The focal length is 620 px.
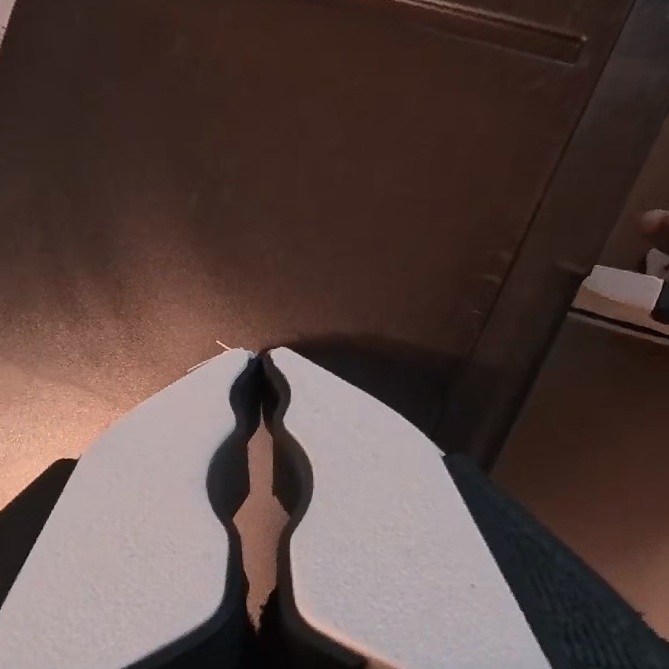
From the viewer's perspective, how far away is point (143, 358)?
15.3 cm

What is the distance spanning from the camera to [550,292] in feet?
0.445

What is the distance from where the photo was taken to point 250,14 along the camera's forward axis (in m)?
0.154

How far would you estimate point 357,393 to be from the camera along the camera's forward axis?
0.111m

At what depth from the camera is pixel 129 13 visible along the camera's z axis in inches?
6.34

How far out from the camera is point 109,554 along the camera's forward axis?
0.073m
